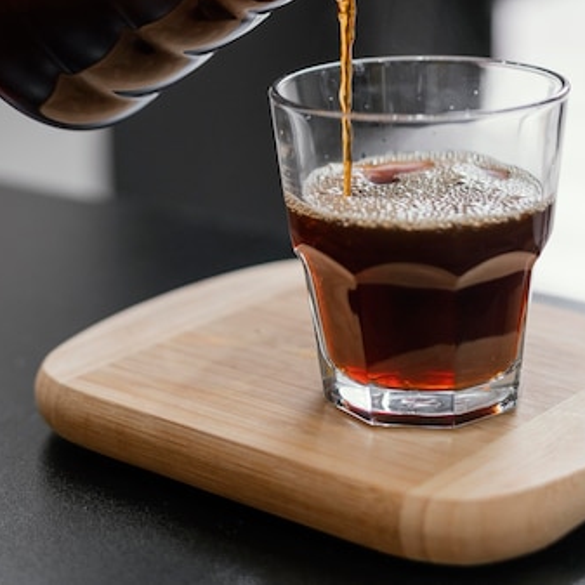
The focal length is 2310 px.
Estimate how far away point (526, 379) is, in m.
0.63
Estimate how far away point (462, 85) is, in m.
0.66
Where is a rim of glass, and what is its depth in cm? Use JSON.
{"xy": [422, 117], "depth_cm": 59.2}
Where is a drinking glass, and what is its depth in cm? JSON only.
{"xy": [420, 228], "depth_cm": 60.0}
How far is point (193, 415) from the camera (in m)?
0.61
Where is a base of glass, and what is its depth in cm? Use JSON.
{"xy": [420, 400], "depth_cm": 61.5}
